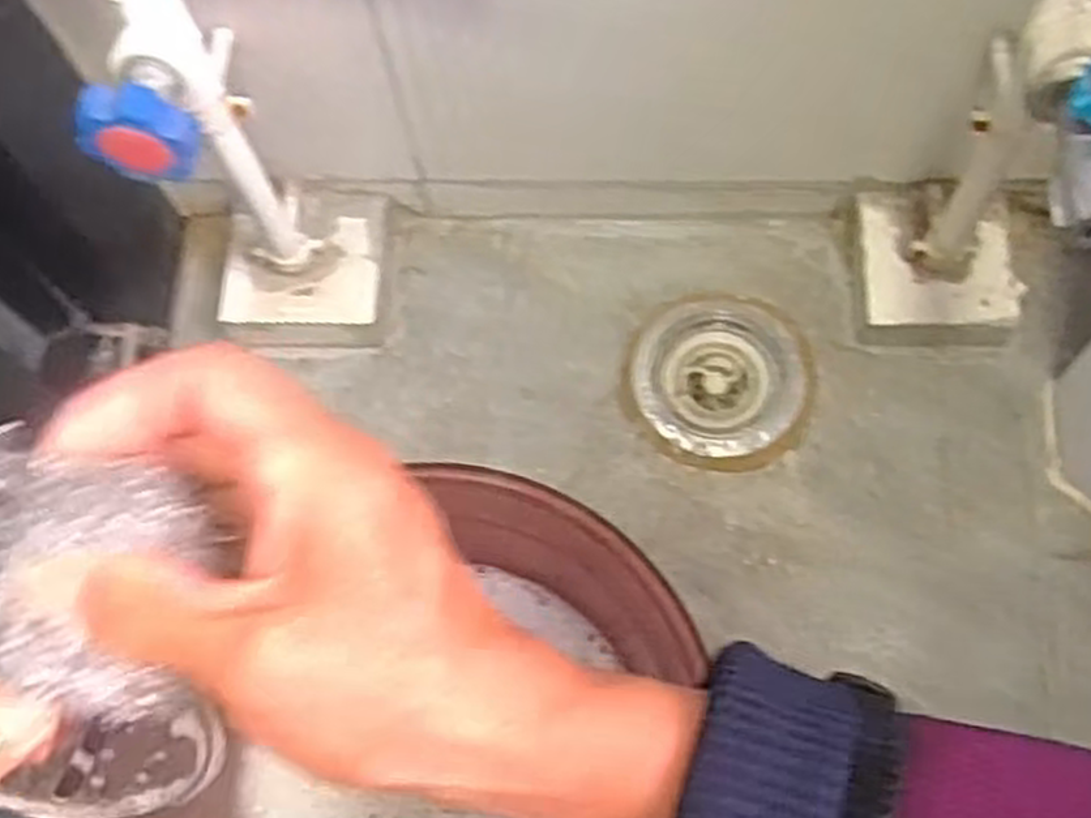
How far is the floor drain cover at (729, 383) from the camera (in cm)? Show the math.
Endpoints: (623, 383), (813, 383)
Physical size ≈ 13.5 cm
Apparent size = 813 − 623 = 190 px
Focal length ≈ 1050 px
Distance = focal length × physical size ÷ apparent size = 1050 × 13.5 ÷ 190 = 74.6 cm
